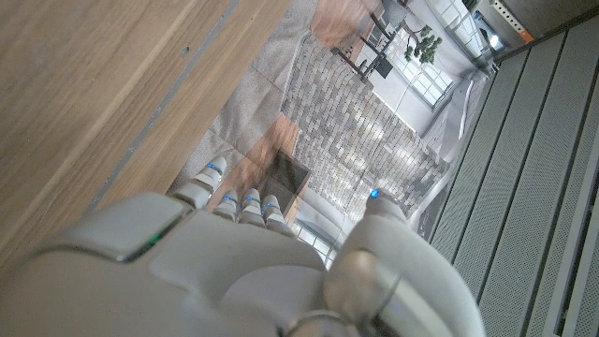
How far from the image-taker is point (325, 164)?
665 mm

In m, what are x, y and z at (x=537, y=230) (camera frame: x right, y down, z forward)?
(1.241, 0.271, 1.063)

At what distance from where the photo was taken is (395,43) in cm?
79.6

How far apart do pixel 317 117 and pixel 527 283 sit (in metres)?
1.27

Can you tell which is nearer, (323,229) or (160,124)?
(160,124)

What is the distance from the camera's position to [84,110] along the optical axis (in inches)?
7.34

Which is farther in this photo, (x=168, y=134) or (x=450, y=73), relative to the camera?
(x=450, y=73)

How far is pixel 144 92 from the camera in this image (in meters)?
0.24

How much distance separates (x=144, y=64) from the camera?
222mm

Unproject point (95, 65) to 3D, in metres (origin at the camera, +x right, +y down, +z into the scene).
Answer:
(-0.166, -0.084, 0.173)

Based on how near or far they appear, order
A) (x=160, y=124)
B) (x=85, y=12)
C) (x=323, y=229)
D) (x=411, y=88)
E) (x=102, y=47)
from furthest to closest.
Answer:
(x=411, y=88) → (x=323, y=229) → (x=160, y=124) → (x=102, y=47) → (x=85, y=12)

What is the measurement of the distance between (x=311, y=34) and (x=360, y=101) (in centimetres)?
26.5

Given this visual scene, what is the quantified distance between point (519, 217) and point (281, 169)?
55.76 inches

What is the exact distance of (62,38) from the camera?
14.1 centimetres

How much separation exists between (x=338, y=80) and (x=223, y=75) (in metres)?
0.41

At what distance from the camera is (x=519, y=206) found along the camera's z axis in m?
1.18

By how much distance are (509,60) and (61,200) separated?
2.75 m

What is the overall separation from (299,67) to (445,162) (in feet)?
2.18

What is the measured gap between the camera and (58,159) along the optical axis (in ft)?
0.62

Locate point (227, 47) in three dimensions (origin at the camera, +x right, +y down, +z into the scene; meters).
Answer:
(-0.126, -0.217, 0.387)

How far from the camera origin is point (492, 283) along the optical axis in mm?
1102

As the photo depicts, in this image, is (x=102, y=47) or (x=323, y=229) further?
(x=323, y=229)

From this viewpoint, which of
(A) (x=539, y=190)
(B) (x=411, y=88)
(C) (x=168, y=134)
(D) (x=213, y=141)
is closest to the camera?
(C) (x=168, y=134)
